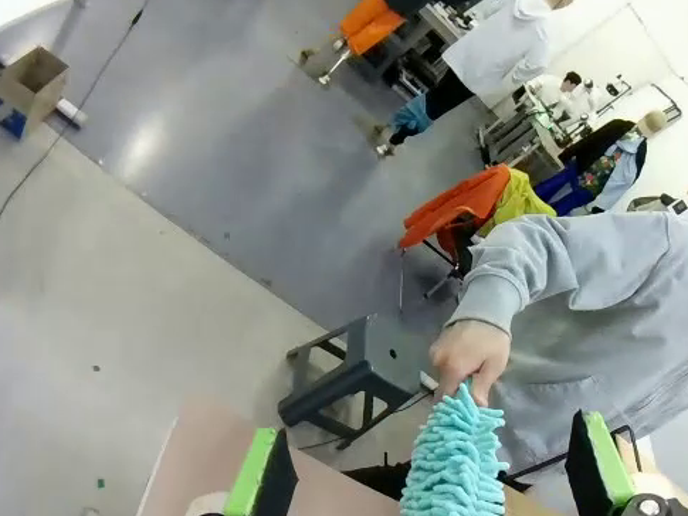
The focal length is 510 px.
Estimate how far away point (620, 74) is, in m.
6.38
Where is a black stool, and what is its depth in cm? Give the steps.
Location: (380, 367)
Edges: (285, 423), (405, 333)
Size in the image = √((405 - 285)² + (423 - 333)²) = 150 px
Physical size ≈ 55.0 cm
Distance = focal length · physical size / size in the image = 510 · 55.0 / 150 = 187.0 cm
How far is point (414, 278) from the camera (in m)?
3.03
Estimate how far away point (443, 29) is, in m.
3.97
